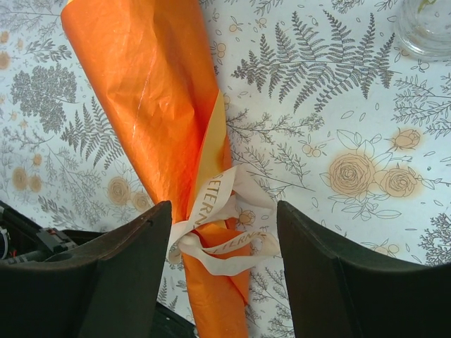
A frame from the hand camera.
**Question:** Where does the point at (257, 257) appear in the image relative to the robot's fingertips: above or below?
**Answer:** below

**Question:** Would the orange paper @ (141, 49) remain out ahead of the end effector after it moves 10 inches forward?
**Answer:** no

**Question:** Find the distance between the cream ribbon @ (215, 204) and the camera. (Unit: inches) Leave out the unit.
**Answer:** 7.8

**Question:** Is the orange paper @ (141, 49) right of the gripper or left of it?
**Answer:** left

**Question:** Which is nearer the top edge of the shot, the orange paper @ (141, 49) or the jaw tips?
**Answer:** the orange paper @ (141, 49)

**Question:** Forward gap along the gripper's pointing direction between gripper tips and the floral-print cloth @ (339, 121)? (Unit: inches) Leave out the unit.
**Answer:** 5.1

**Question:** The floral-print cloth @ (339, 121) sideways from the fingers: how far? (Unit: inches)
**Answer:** right by 4.4

